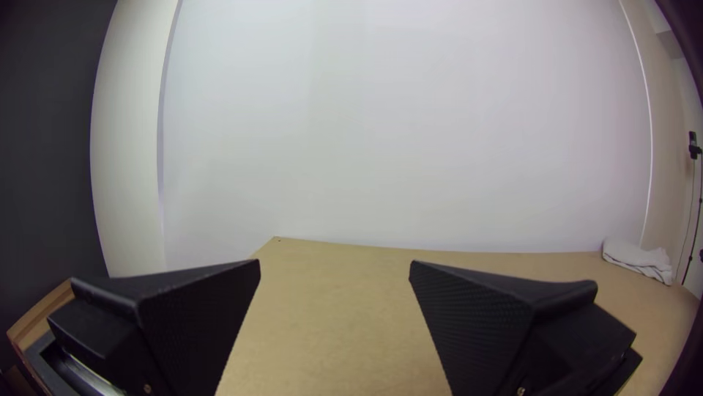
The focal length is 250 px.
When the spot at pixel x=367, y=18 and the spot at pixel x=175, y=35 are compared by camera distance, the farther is the spot at pixel x=175, y=35.
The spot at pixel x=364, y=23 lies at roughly 0.498 metres from the camera.
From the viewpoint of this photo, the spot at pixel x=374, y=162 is 0.550 metres away.
